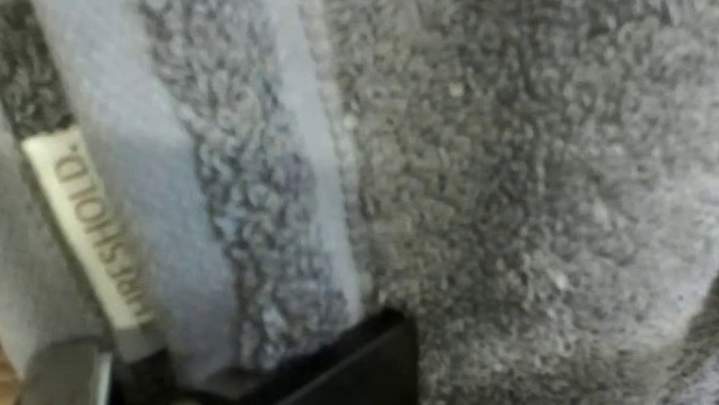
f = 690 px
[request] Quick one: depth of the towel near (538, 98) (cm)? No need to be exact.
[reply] About 12 cm.
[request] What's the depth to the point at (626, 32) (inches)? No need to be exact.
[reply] 5 in from the camera.
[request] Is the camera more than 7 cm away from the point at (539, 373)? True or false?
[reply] true
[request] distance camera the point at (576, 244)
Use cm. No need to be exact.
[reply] 14 cm from the camera.
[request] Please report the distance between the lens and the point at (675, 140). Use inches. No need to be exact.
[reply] Depth: 5 in.
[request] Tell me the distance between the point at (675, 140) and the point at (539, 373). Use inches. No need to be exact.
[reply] Just about 2 in.
